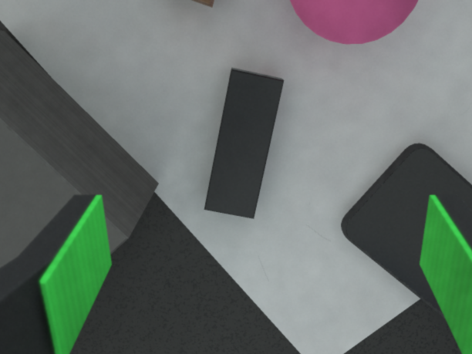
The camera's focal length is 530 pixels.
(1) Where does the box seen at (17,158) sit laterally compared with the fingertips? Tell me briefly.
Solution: Roughly 99 millimetres left.
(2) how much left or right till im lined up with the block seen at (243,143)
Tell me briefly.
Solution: My estimate is 12 millimetres left.
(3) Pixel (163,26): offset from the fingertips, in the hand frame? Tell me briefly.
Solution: Pixel (163,26) is 55 millimetres left, 19 millimetres up and 190 millimetres forward.
